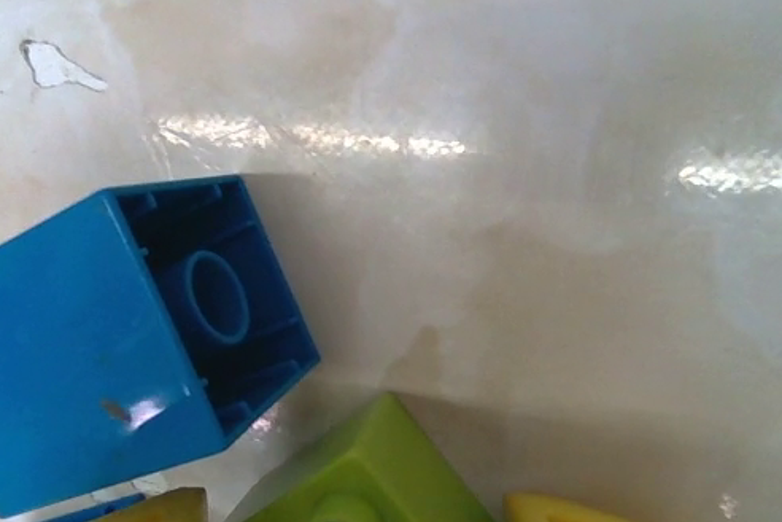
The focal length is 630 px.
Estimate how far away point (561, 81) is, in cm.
7.9
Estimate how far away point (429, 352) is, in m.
0.09
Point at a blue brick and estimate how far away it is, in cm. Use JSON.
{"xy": [102, 344], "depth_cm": 7.0}
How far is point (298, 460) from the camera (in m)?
0.10
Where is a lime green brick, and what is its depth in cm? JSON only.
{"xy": [366, 478], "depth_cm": 7.9}
